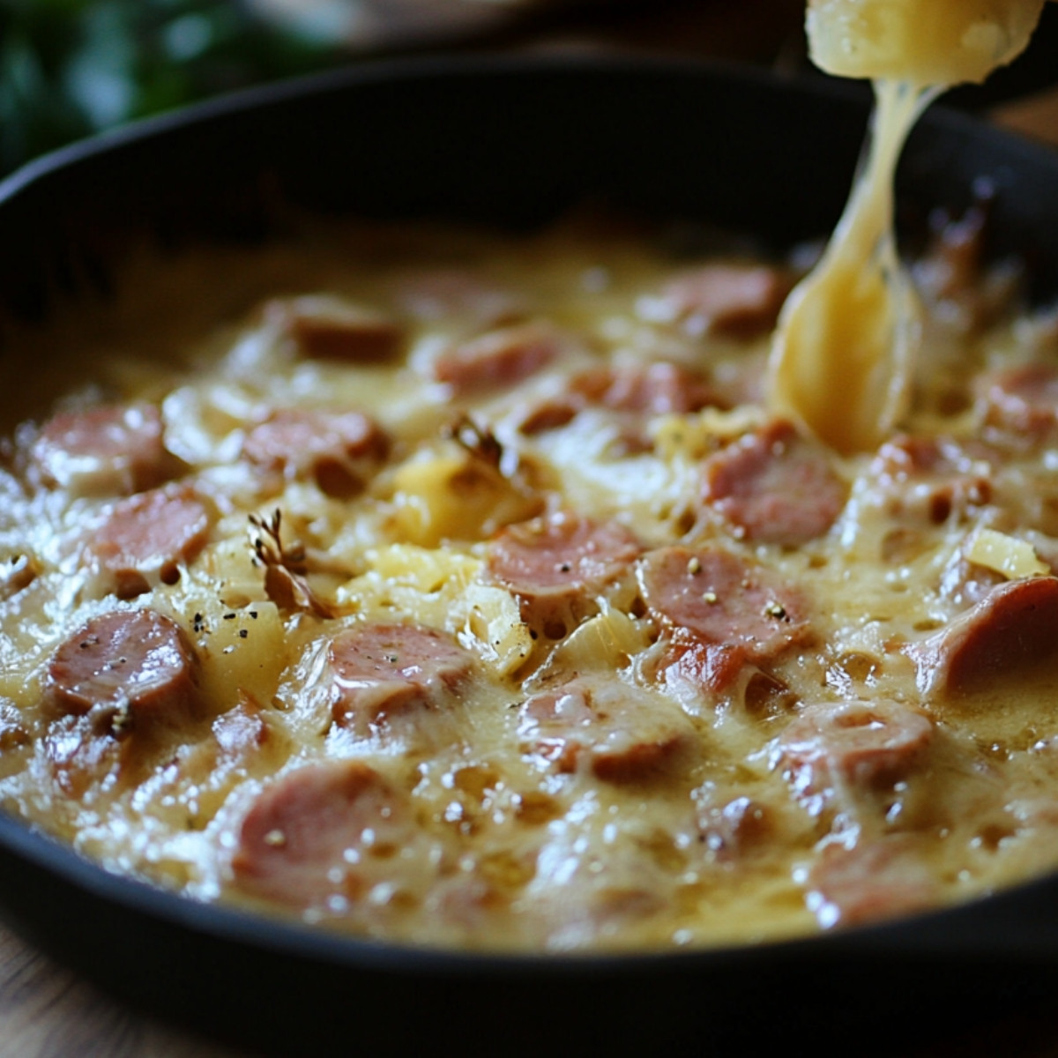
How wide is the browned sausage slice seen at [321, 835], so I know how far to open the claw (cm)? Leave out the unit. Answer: 3.1
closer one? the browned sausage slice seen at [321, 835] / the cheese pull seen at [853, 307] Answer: browned sausage slice
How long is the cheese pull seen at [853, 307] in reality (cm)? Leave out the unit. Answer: 8.0
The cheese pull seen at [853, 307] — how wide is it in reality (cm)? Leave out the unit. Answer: 2.8
